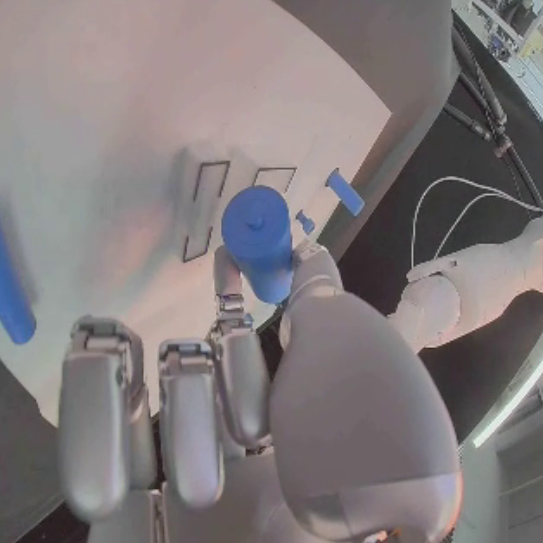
[INFO] the spot at pixel x=410, y=137 depth from viewpoint (centimeters): 43
[INFO] the spot at pixel x=147, y=213 depth from viewpoint (centimeters): 11
[INFO] the spot at pixel x=367, y=170 depth from viewpoint (centimeters): 35
[INFO] the spot at pixel x=298, y=185 depth from viewpoint (centimeters): 21
